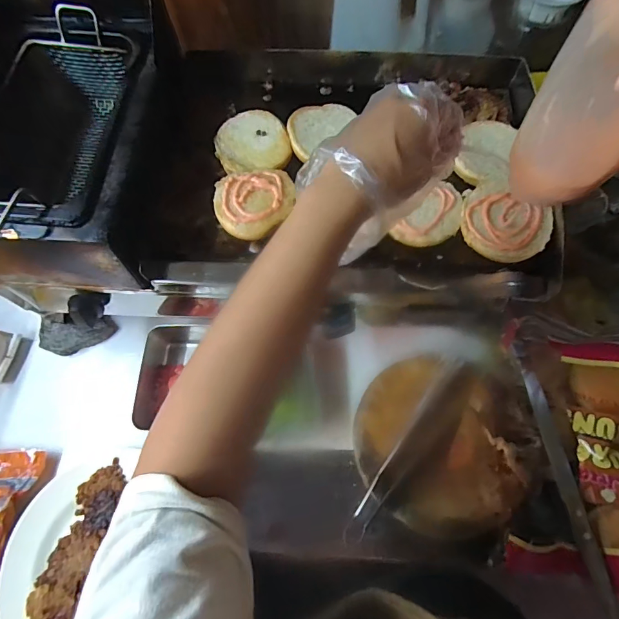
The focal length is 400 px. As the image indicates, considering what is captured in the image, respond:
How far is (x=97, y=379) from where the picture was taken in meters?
0.566

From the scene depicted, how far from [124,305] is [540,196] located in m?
0.475

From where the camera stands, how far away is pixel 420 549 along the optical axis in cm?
44.4

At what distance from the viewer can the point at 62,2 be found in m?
0.444

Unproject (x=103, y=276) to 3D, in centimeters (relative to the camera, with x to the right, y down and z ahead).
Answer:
(-21.2, -3.3, 41.3)

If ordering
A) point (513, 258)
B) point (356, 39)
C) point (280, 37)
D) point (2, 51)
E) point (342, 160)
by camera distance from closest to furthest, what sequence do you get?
point (342, 160) → point (513, 258) → point (2, 51) → point (356, 39) → point (280, 37)

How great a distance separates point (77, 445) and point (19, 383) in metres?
0.129

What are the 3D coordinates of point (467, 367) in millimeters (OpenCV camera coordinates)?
(169, 63, 431)

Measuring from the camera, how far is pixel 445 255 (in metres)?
0.429

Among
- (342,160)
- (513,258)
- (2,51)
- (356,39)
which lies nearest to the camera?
(342,160)

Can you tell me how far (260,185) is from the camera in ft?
1.423

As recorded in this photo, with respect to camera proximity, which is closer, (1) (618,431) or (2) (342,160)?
(2) (342,160)

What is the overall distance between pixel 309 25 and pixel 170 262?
0.446 metres

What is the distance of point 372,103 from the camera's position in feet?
0.847

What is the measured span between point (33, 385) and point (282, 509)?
380mm

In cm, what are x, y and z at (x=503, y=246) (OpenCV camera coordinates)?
(19.2, -6.2, 39.9)

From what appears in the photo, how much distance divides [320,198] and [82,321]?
14.89 inches

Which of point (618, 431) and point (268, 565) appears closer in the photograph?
point (618, 431)

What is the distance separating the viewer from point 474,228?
1.354 ft

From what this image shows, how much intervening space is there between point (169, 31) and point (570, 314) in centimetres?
57.3

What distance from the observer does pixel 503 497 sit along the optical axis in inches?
16.97

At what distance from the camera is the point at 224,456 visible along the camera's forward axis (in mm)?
220

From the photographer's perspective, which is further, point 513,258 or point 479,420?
point 479,420
